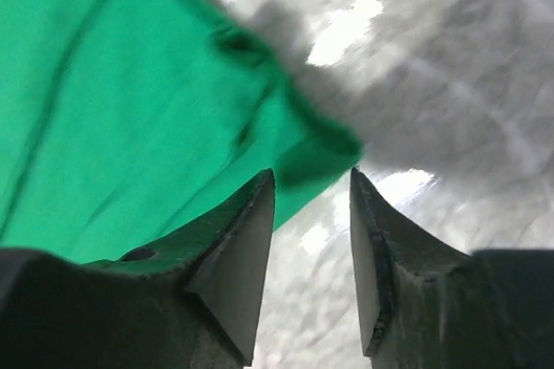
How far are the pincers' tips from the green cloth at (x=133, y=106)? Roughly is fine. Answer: ~0.09 meters
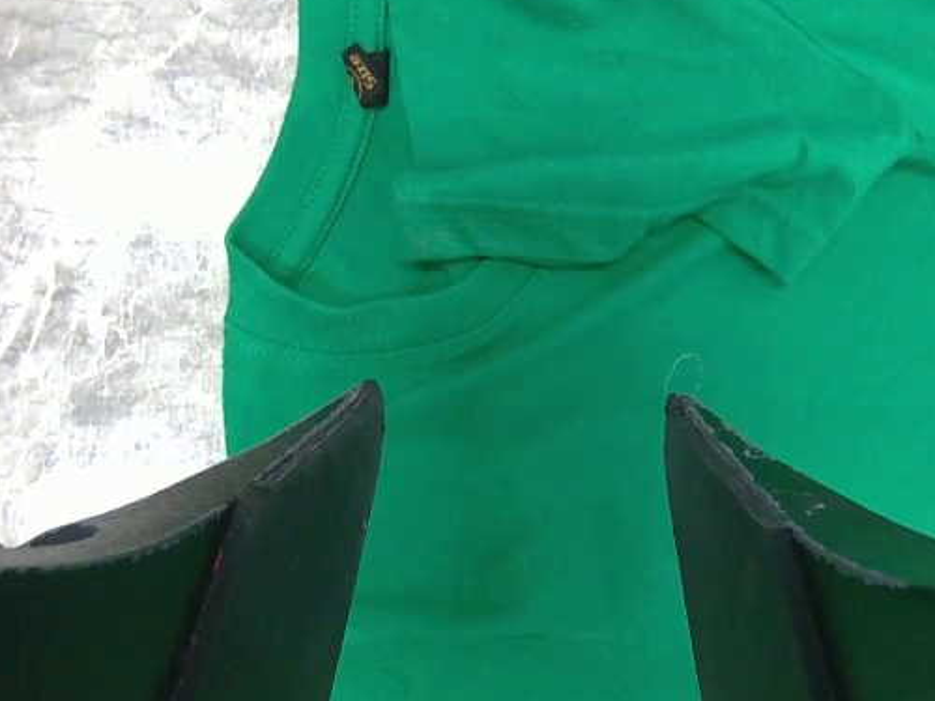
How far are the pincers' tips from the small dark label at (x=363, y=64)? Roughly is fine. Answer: ~0.13 meters
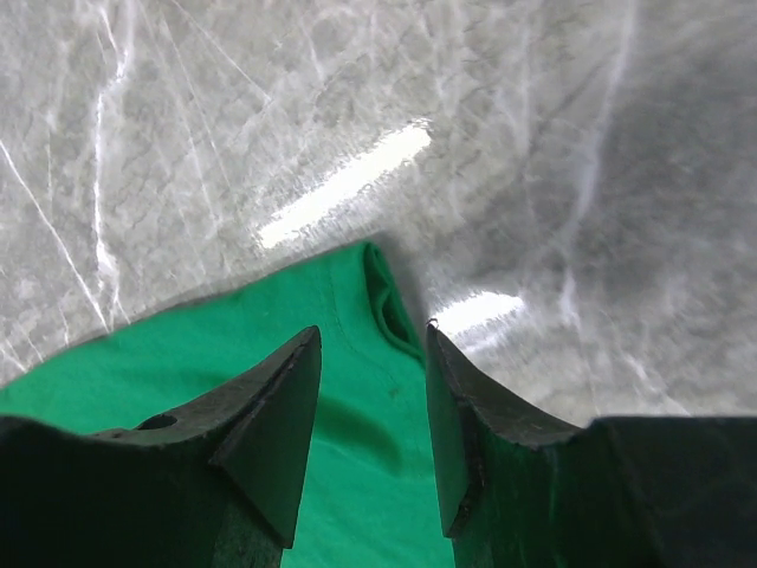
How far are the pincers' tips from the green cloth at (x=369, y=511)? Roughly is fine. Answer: ~0.13 meters
